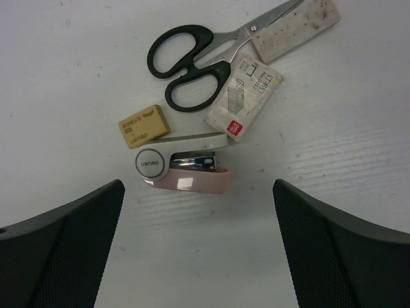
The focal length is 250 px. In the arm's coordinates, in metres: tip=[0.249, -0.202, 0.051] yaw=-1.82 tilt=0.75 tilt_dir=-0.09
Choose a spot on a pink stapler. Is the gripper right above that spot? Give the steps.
Pink stapler: pixel (183, 169)
Where the gripper would land: (201, 188)
Error right in the picture ≈ -0.012 m
Error up in the picture ≈ 0.012 m
Picture right, in the arm's axes = (cos(yaw), sin(yaw)) = (cos(-1.82), sin(-1.82)) = (-0.247, -0.969)
Picture up, in the arm's axes = (-sin(yaw), cos(yaw)) = (0.969, -0.247)
Move = error right × picture right + error up × picture up = -0.012 × (-0.247, -0.969) + 0.012 × (0.969, -0.247) = (0.015, 0.009) m
Goal = tip + move = (0.249, -0.202) + (0.015, 0.009) = (0.264, -0.193) m
Length of the move = √(0.015² + 0.009²) = 0.017 m
Lined up (within 0.02 m)? 0.017 < 0.02, so yes
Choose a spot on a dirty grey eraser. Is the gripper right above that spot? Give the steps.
Dirty grey eraser: pixel (294, 28)
Where the gripper would land: (201, 188)
Error right in the picture ≈ 0.060 m
Error up in the picture ≈ 0.105 m
Picture right, in the arm's axes = (cos(yaw), sin(yaw)) = (cos(-1.82), sin(-1.82)) = (-0.247, -0.969)
Picture up, in the arm's axes = (-sin(yaw), cos(yaw)) = (0.969, -0.247)
Move = error right × picture right + error up × picture up = 0.060 × (-0.247, -0.969) + 0.105 × (0.969, -0.247) = (0.087, -0.084) m
Goal = tip + move = (0.249, -0.202) + (0.087, -0.084) = (0.336, -0.286) m
Length of the move = √(0.087² + (-0.084)²) = 0.121 m
Lined up (within 0.02 m)? 0.121 ≥ 0.02, so no
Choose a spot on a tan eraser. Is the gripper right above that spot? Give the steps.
Tan eraser: pixel (144, 127)
Where the gripper would land: (201, 188)
Error right in the picture ≈ -0.043 m
Error up in the picture ≈ 0.042 m
Picture right, in the arm's axes = (cos(yaw), sin(yaw)) = (cos(-1.82), sin(-1.82)) = (-0.247, -0.969)
Picture up, in the arm's axes = (-sin(yaw), cos(yaw)) = (0.969, -0.247)
Move = error right × picture right + error up × picture up = -0.043 × (-0.247, -0.969) + 0.042 × (0.969, -0.247) = (0.051, 0.031) m
Goal = tip + move = (0.249, -0.202) + (0.051, 0.031) = (0.300, -0.171) m
Length of the move = √(0.051² + 0.031²) = 0.060 m
Lined up (within 0.02 m)? 0.060 ≥ 0.02, so no
